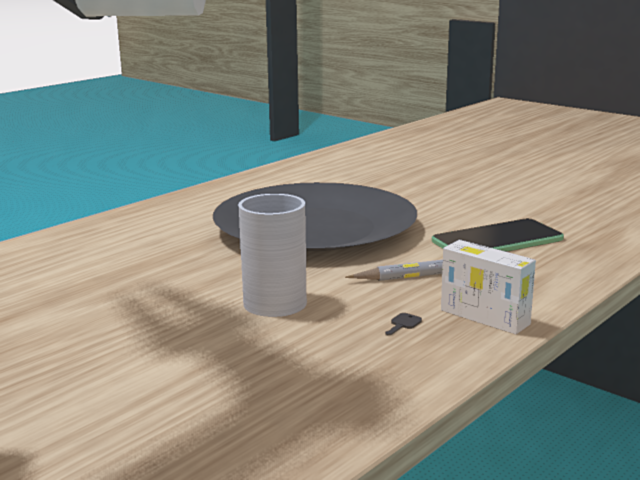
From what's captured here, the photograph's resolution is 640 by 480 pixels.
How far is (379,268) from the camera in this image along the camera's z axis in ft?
3.056

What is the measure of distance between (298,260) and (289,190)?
1.171ft

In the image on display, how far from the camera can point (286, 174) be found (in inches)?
52.58

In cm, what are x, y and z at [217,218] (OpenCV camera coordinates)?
(-12.8, -2.7, 107.2)

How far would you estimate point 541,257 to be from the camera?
997 millimetres

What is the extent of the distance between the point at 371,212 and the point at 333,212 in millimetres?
52

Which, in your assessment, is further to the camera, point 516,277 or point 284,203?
point 284,203

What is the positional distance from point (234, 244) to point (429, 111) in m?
3.249

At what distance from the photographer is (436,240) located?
1.035 m

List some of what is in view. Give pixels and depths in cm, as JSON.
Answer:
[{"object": "key", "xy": [403, 322], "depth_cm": 83.4}, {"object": "box", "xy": [488, 286], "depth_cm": 81.8}]

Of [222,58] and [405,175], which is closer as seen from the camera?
[405,175]

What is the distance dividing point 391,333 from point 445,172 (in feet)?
1.877

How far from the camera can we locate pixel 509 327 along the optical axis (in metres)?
0.815

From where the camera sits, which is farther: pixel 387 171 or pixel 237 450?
pixel 387 171

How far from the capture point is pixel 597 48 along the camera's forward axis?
1710 millimetres

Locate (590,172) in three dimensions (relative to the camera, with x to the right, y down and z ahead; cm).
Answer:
(42.0, -10.5, 132.7)

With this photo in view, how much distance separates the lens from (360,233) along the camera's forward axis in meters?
1.069

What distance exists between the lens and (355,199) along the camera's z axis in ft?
3.843
